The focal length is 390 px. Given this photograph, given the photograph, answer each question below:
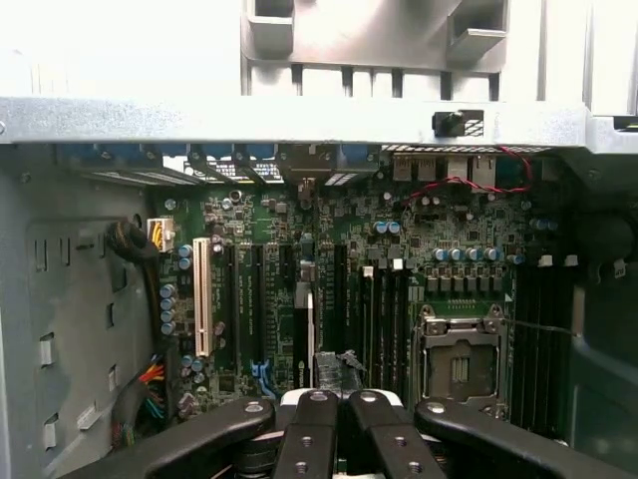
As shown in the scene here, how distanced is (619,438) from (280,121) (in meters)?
0.311

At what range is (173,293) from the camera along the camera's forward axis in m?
0.291

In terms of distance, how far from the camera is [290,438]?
85 mm

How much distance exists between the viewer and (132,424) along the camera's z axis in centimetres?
23.1

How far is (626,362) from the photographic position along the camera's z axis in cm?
26.3

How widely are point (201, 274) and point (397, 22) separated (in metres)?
0.243

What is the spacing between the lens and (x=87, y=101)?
0.138 metres

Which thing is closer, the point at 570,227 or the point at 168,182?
the point at 168,182

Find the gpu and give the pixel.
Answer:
(310, 344)

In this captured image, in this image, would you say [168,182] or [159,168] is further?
[168,182]

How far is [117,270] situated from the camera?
243mm

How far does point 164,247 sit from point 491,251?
9.41 inches

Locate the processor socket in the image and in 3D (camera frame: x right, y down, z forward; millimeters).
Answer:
(460, 365), at (112, 96, 307)

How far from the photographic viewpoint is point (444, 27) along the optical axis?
30.5 cm

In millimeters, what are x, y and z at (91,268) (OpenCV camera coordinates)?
(-124, 14, 213)

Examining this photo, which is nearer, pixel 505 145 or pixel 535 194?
pixel 505 145

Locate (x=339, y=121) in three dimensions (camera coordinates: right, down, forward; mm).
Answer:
(8, -45, 143)

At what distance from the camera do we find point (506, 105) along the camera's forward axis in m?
0.146

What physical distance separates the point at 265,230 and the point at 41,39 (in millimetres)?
216

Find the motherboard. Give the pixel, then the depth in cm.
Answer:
(399, 250), 29.7 cm
